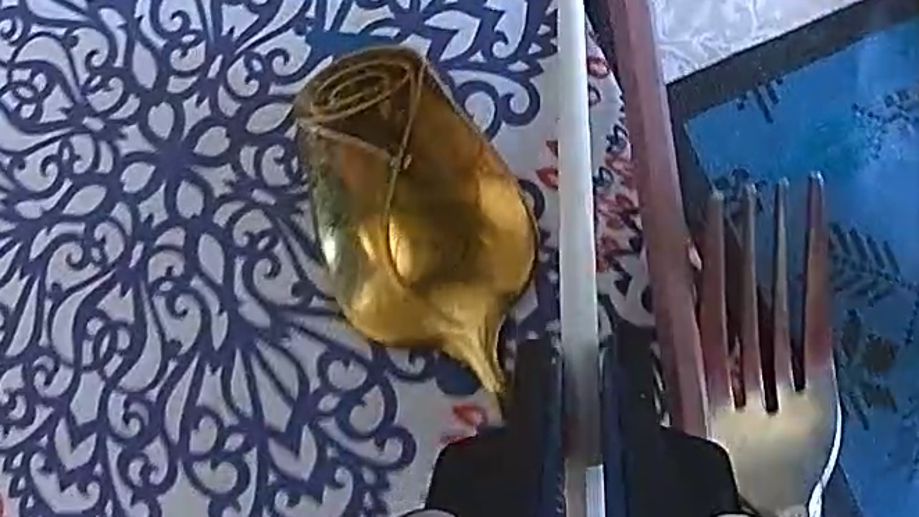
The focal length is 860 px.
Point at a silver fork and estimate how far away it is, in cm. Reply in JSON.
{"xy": [773, 357], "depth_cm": 14.0}
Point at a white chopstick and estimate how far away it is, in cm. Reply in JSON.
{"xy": [575, 121], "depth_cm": 12.8}
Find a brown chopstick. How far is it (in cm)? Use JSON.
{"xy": [642, 93], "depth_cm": 14.3}
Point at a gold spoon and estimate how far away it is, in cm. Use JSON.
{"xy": [412, 218], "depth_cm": 12.3}
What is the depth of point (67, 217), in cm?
12.5
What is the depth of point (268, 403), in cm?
12.6
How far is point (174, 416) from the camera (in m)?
0.123
